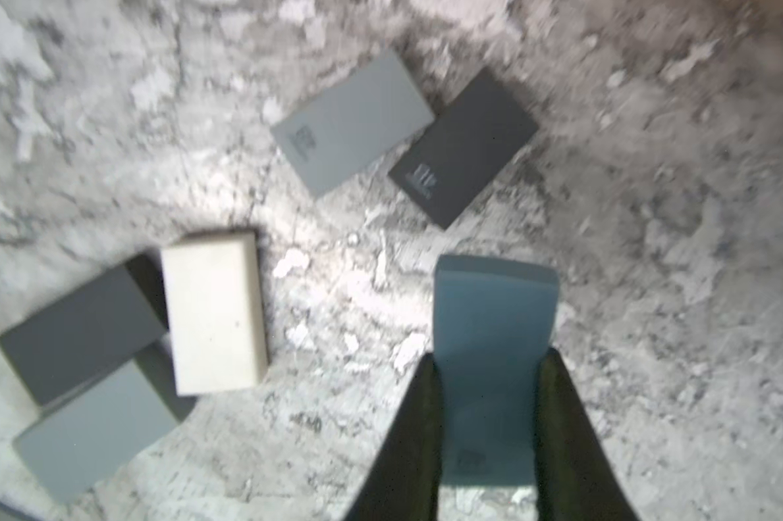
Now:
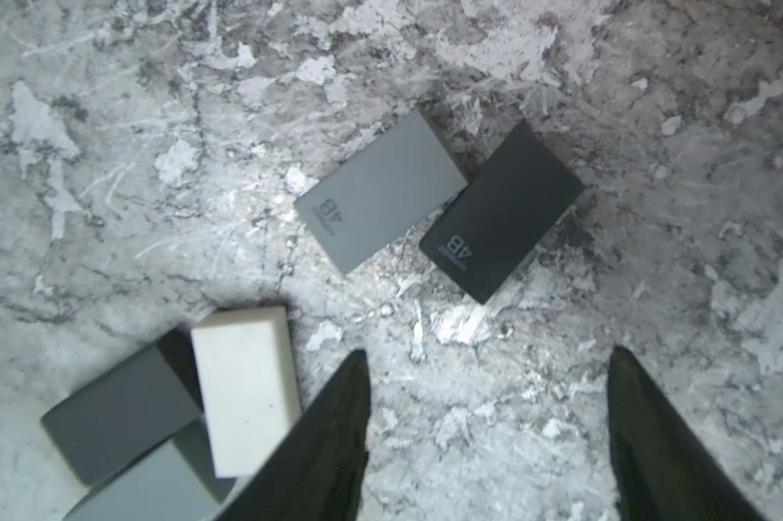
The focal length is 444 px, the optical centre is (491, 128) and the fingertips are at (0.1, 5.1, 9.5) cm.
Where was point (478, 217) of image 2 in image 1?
[443, 151]
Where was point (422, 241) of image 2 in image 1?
[390, 172]
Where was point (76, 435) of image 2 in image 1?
[31, 355]
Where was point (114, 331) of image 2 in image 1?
[77, 255]
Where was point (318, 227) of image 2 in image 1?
[293, 154]
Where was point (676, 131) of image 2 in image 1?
[620, 84]
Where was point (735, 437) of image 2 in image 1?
[662, 360]
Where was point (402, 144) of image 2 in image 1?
[376, 78]
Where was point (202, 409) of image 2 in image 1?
[167, 327]
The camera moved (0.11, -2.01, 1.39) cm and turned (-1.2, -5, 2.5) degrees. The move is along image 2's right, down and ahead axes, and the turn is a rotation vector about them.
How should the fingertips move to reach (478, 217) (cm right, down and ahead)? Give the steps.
Same point in image 1: (443, 151)
Lens distortion: small
Corrected for the turn = (443, 151) rotated by (1.2, 5, -2.5) degrees = (483, 143)
Disparity in y = 143 - 217 = -74 px
Pixels from centre = 143 - 128 = 15 px
Depth = (focal length * move down - pixels from centre * move ahead) / disparity = (444 * (-2.01) - 15 * 1.39) / (-74) = (-892.44 - 20.85) / (-74) = -913.29 / (-74) = 12.3 cm
Right of the camera ~ -0.4 cm
Down from the camera ~ 2.3 cm
From the fingertips = (right, down, depth) - fingertips = (-0.4, 2.3, 12.3) - (0.1, 5.1, 9.5) = (-0.5, -2.8, 2.8) cm
Would closing now pinch that exact spot? no
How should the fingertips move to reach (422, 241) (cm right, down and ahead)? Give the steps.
Same point in image 1: (390, 172)
Lens distortion: small
Corrected for the turn = (390, 172) rotated by (1.2, 5, -2.5) degrees = (432, 165)
Disparity in y = 165 - 241 = -76 px
Pixels from centre = 165 - 128 = 37 px
Depth = (focal length * move down - pixels from centre * move ahead) / disparity = (444 * (-2.01) - 37 * 1.39) / (-76) = (-892.44 - 51.43) / (-76) = -943.87 / (-76) = 12.4 cm
Right of the camera ~ -1.9 cm
Down from the camera ~ 3.0 cm
From the fingertips = (right, down, depth) - fingertips = (-1.9, 3.0, 12.4) - (0.1, 5.1, 9.5) = (-2.0, -2.1, 2.9) cm
Would closing now pinch that exact spot? no
